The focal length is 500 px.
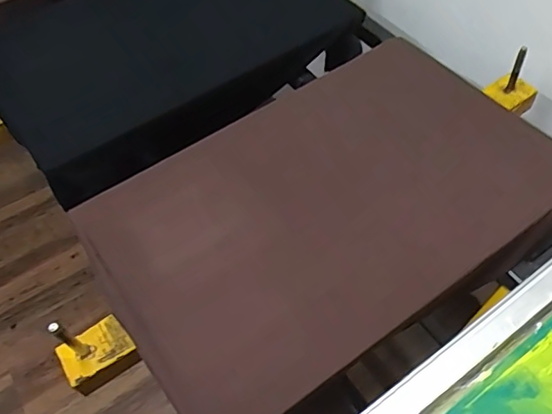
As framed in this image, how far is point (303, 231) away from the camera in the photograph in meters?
0.658

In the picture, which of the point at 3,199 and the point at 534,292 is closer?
the point at 534,292

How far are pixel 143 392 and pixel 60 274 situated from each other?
0.512 metres

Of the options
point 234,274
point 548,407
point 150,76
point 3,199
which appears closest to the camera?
point 548,407

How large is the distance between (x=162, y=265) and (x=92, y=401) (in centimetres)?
97.1

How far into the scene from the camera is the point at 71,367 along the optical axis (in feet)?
1.915

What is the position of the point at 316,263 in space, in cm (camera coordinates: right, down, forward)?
(5.2, 7.2, 62.5)

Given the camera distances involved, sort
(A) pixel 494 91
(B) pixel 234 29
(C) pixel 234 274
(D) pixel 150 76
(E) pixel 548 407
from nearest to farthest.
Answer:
(E) pixel 548 407 → (C) pixel 234 274 → (A) pixel 494 91 → (B) pixel 234 29 → (D) pixel 150 76

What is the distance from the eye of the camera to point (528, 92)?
31.53 inches

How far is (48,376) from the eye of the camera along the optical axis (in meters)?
1.471

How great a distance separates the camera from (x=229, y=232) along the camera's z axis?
67.4 centimetres

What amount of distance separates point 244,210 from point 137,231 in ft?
0.484

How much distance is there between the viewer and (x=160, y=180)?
2.422 feet

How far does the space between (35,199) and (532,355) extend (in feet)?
5.632

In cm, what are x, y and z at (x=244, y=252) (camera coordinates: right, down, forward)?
(-4.0, 6.0, 64.7)

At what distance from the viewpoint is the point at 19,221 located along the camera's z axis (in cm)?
179.1

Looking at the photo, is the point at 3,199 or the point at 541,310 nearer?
the point at 541,310

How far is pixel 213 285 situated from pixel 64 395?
1.055 meters

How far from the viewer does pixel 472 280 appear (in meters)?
0.618

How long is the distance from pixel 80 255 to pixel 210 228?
3.811ft

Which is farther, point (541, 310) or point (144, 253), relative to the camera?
point (144, 253)

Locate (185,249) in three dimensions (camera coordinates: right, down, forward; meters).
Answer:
(-0.115, 0.055, 0.649)

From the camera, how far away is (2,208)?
1866 millimetres
